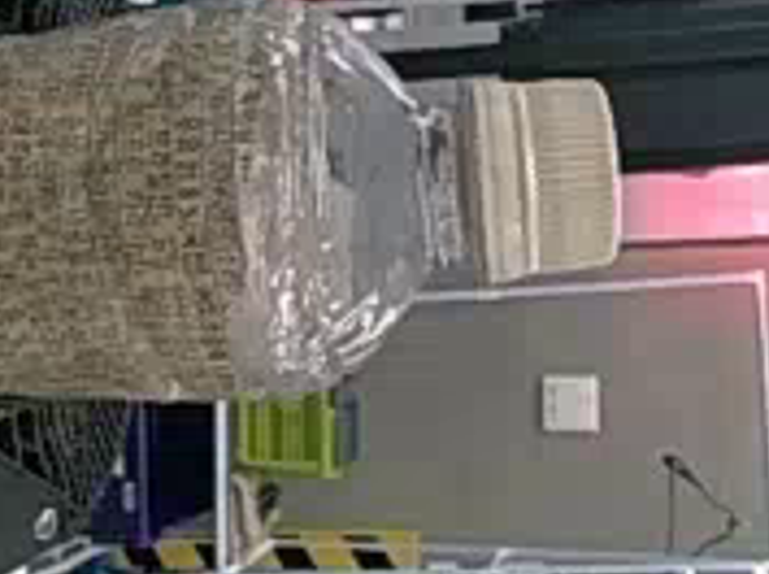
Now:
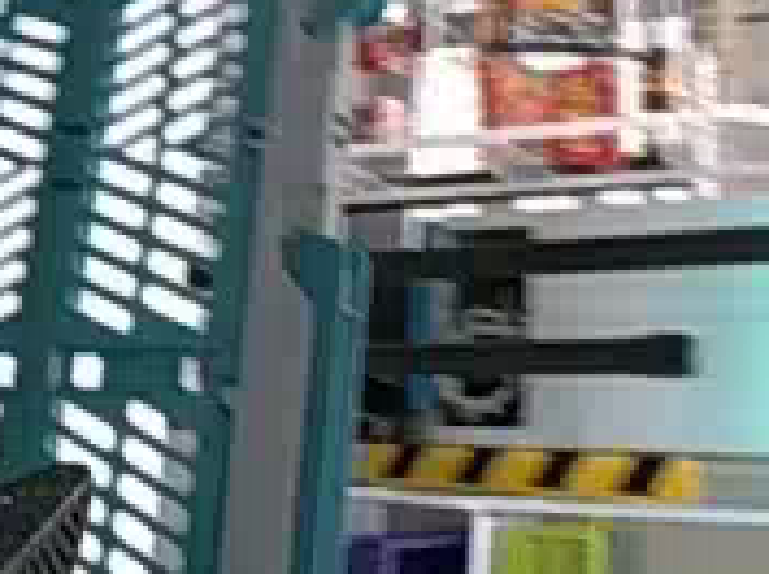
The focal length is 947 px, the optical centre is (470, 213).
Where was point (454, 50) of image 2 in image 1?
out of view
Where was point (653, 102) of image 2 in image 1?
out of view
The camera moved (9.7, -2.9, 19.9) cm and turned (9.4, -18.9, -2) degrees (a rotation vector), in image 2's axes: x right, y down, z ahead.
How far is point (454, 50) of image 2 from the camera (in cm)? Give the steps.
In image 1: out of view, so can't triangulate
Depth by eye ≈ 145.9 cm
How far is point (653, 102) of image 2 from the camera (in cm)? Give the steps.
In image 1: out of view, so can't triangulate
Depth by eye ≈ 122.8 cm
